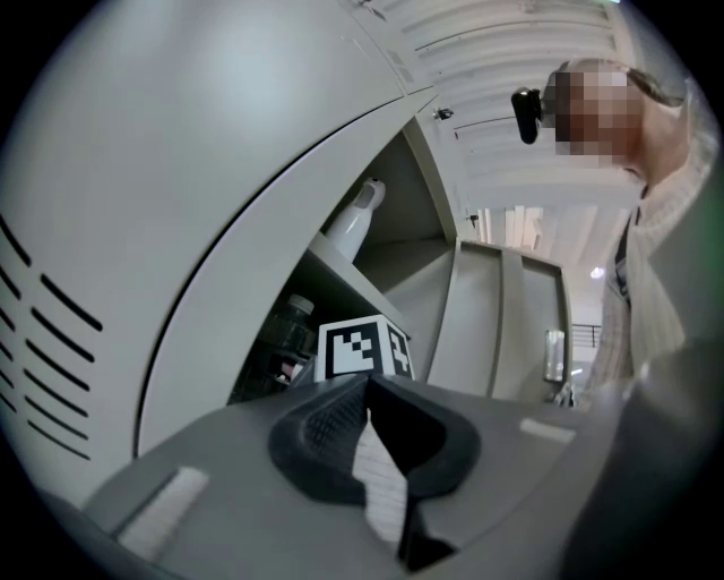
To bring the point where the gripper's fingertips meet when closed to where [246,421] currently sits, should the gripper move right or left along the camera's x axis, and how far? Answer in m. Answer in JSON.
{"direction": "left", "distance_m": 0.052}

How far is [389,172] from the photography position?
26.5cm

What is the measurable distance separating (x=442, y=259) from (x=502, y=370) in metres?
0.234

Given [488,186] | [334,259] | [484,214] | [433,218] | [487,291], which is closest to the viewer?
[334,259]

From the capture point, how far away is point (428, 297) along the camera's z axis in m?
0.315

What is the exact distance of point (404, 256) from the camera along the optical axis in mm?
409

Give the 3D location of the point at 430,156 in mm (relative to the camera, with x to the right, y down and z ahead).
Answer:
(101, -202, 210)

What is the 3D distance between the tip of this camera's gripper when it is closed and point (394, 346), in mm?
41

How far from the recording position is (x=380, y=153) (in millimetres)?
235

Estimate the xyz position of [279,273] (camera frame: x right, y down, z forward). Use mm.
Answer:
(-34, -7, 65)

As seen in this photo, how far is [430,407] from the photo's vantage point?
0.061 m

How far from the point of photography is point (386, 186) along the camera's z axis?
0.295 m

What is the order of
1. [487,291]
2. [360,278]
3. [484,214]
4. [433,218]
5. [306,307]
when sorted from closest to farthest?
[360,278] < [306,307] < [487,291] < [433,218] < [484,214]

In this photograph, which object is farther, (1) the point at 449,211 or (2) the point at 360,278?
(1) the point at 449,211

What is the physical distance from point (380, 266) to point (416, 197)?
0.195 meters

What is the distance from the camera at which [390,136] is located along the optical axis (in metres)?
0.121

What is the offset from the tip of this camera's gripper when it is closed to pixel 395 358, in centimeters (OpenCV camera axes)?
(1.9, 0.4, 2.7)

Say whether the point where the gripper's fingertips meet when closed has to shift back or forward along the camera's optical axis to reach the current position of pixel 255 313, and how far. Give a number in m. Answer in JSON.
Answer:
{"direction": "back", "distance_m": 0.052}

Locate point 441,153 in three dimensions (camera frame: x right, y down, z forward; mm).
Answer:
(145, -255, 251)

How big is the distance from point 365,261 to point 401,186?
238 millimetres

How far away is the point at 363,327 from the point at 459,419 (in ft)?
0.355

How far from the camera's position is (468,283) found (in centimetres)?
29.2

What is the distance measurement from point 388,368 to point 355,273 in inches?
3.98

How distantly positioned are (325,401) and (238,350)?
0.043 m

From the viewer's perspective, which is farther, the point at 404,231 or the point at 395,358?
the point at 404,231

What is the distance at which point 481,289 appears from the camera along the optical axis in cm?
27.9

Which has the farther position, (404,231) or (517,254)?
(404,231)
